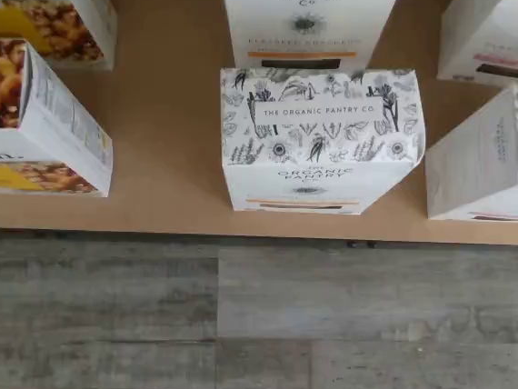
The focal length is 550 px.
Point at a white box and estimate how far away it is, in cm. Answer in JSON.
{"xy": [319, 141], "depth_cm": 33.3}
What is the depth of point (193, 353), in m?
0.566
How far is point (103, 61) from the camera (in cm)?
52.1
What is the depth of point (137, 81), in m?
0.538
